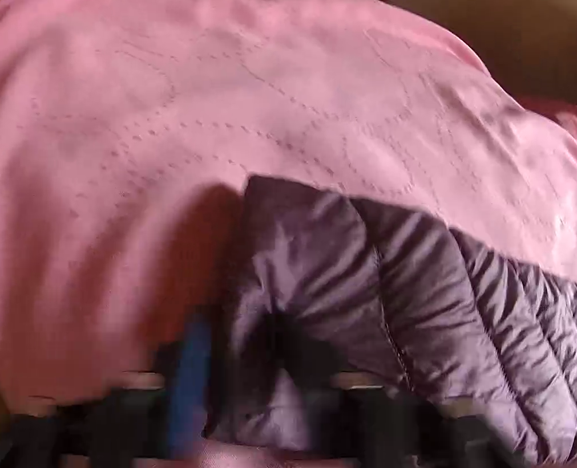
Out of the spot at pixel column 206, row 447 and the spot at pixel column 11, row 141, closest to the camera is the spot at pixel column 206, row 447.
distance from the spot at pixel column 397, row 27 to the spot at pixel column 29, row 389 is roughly 50.7 cm
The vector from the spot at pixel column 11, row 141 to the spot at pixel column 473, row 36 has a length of 138.6 cm.
